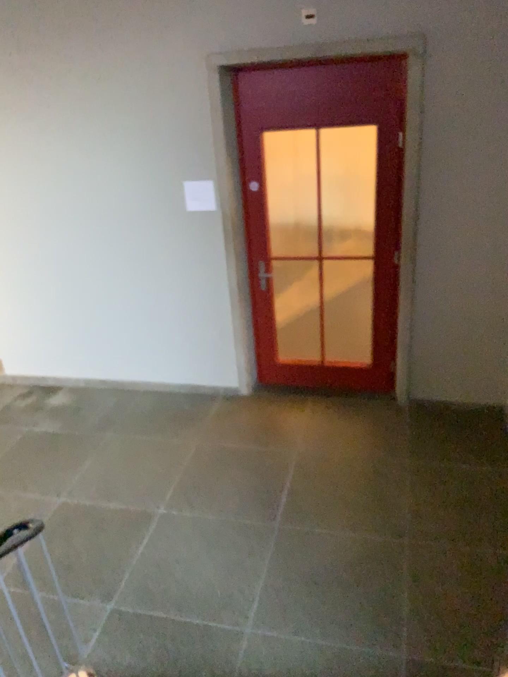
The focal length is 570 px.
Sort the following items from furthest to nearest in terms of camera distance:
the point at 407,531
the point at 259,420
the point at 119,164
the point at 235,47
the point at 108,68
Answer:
the point at 259,420 → the point at 119,164 → the point at 108,68 → the point at 235,47 → the point at 407,531

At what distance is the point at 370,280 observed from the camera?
4.05 metres

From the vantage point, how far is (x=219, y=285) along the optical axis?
4.21m

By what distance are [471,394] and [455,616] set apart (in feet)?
5.72

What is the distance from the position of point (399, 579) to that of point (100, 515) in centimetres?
179

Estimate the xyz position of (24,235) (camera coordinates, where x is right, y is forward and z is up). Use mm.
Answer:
(-1778, 4434, 743)

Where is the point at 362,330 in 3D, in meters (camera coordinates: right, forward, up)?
(0.81, 4.24, 0.00)

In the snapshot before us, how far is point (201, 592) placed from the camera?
2.94m

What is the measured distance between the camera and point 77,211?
13.9 feet

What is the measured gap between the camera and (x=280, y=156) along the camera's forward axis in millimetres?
3828

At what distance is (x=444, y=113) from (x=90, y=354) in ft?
10.6

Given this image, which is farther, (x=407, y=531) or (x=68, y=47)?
(x=68, y=47)

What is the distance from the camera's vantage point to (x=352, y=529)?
3246 millimetres

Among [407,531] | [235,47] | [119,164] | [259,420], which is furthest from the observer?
[259,420]

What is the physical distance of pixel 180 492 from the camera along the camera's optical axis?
143 inches

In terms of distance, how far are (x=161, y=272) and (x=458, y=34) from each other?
245 centimetres

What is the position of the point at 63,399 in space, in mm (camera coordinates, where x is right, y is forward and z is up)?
(-1579, 4762, -569)

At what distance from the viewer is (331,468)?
12.2 ft

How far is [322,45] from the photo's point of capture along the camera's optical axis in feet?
11.0

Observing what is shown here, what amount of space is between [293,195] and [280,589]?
8.10ft

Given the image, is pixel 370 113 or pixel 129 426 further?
pixel 129 426

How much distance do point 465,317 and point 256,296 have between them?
1.50 meters

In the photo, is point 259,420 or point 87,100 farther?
point 259,420
